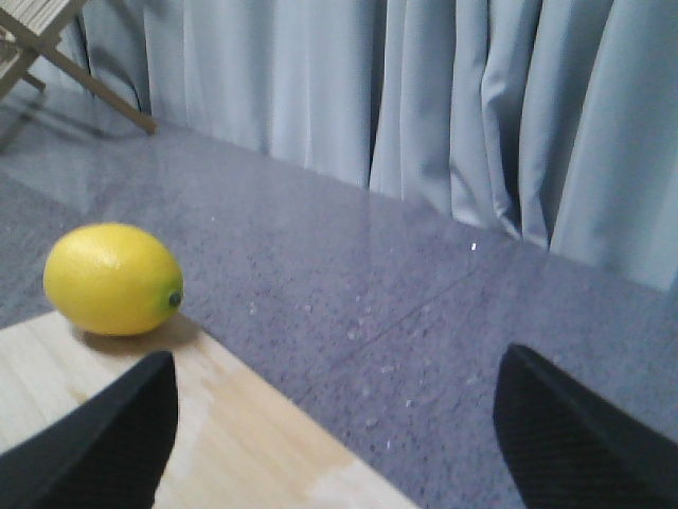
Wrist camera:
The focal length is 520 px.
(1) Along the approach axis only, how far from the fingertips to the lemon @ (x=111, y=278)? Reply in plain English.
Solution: Only counting the approach direction, the lemon @ (x=111, y=278) is forward of the fingertip plane by 16.0 centimetres.
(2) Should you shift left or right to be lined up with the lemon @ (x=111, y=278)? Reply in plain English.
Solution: In the photo, the lemon @ (x=111, y=278) is found to the left of the gripper.
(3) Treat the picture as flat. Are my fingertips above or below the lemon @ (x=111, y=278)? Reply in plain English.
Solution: In the picture, the fingertips are below the lemon @ (x=111, y=278).
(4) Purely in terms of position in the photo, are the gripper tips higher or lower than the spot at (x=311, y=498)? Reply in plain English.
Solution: The gripper tips are higher in the photo.
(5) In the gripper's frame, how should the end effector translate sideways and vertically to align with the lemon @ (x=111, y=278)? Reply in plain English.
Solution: To center the lemon @ (x=111, y=278) on the tool axis, the gripper moves 12.3 centimetres to the left and 4.6 centimetres down.
